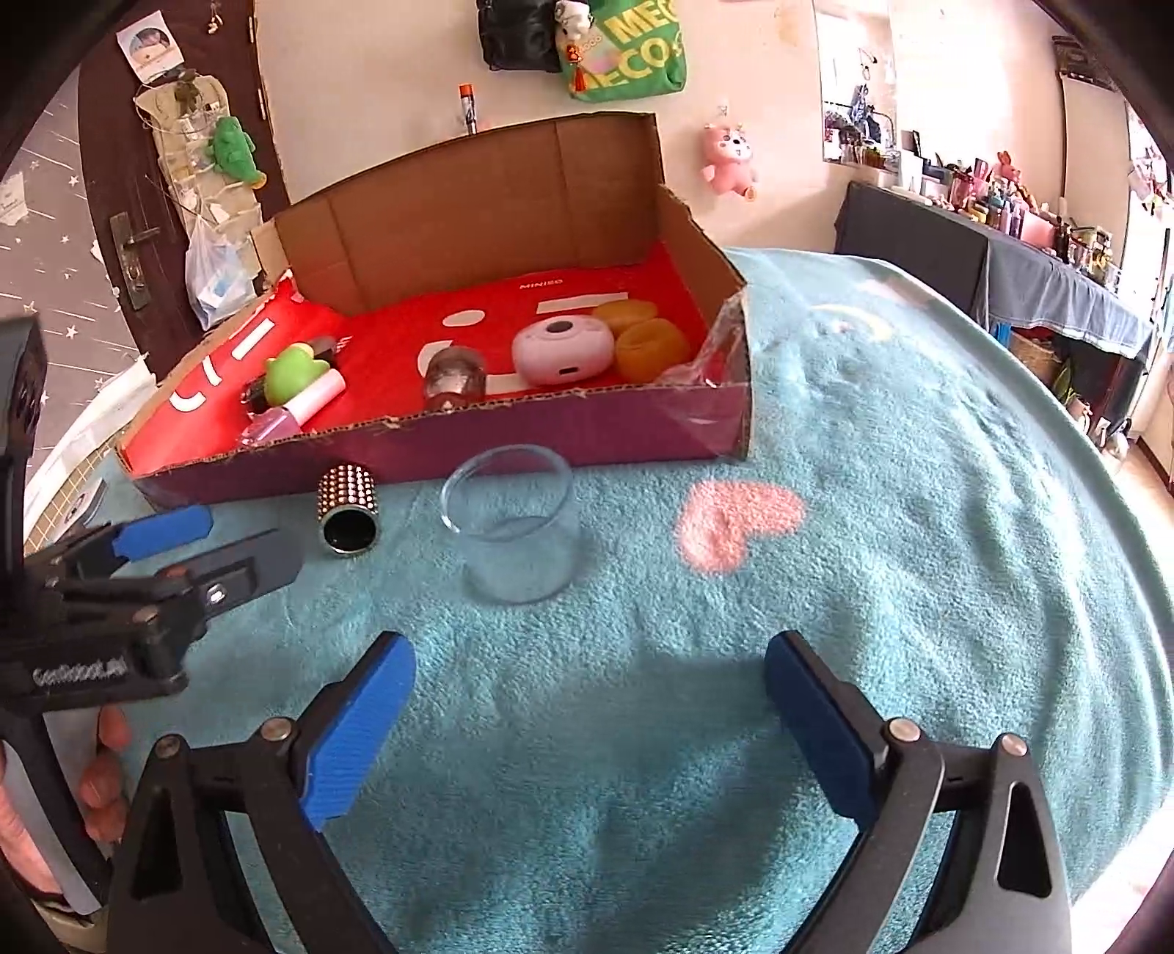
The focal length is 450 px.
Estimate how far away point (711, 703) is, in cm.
10.7
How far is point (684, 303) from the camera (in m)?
0.220
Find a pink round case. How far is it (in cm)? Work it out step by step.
Position in the image: (560, 349)
Edge pixels: (513, 359), (613, 339)
Size in the image = √((613 - 513)² + (359 - 339)²) = 102 px
Real size ≈ 4.8 cm
Depth = focal length · real size / size in the image = 450 · 4.8 / 102 = 21.2 cm
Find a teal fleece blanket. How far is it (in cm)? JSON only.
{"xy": [588, 776], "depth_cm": 9.8}
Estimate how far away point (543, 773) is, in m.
0.099
